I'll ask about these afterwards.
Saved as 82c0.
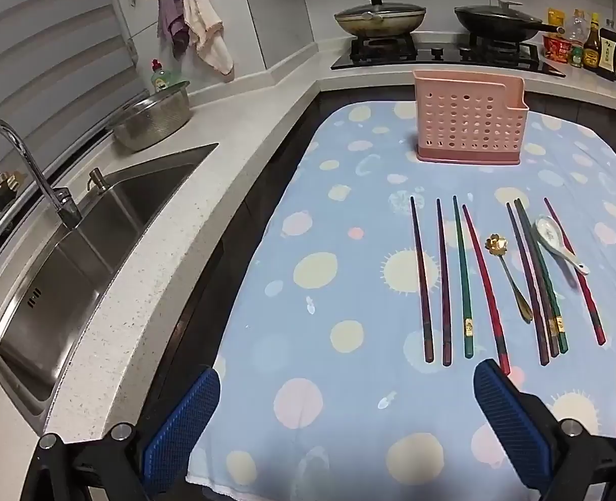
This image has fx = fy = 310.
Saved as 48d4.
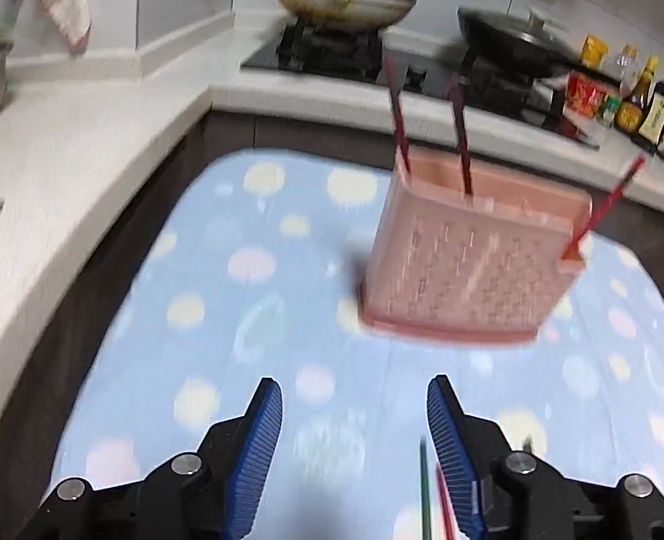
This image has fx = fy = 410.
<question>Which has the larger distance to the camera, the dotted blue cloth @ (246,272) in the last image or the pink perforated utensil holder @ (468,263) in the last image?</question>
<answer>The dotted blue cloth</answer>
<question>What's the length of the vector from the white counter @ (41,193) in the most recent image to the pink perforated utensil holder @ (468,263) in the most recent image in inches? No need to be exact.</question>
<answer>16 inches</answer>
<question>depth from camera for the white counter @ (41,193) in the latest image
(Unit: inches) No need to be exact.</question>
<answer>13 inches</answer>
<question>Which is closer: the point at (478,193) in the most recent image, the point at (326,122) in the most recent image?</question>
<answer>The point at (478,193) in the most recent image</answer>
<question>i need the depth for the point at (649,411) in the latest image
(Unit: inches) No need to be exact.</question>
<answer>12 inches</answer>
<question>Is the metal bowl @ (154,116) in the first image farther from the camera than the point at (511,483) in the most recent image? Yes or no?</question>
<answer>Yes</answer>
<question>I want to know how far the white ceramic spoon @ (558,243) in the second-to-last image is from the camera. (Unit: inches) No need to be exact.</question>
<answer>11 inches</answer>
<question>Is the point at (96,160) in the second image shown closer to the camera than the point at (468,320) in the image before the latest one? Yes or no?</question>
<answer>No</answer>
